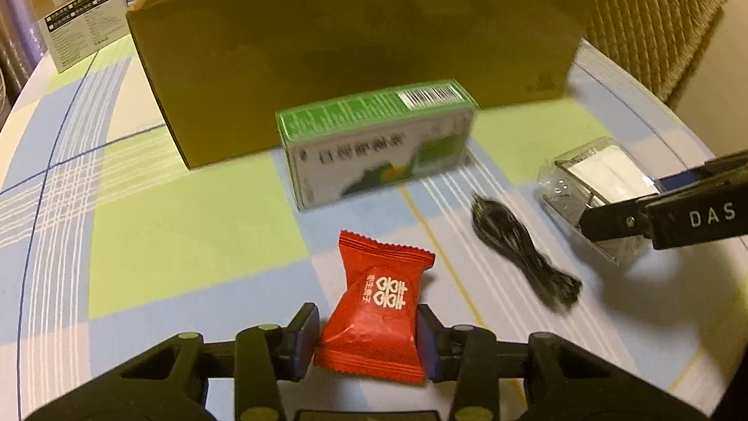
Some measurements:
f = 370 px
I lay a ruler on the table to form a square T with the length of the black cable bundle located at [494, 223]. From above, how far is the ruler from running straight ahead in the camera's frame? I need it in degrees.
57°
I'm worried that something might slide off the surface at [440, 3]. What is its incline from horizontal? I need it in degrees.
87°
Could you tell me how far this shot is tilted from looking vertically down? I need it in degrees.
38°
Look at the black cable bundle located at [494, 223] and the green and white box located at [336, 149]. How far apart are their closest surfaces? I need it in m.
0.030 m
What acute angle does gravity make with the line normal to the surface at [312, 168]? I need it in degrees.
88°
